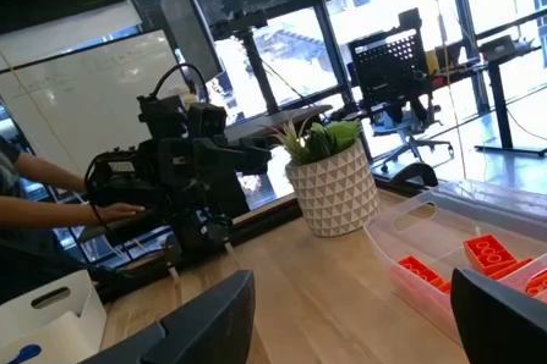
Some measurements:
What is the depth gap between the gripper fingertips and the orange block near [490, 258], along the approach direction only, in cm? 26.1 cm.
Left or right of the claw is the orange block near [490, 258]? Right.
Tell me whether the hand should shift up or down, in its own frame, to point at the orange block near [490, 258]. Down.
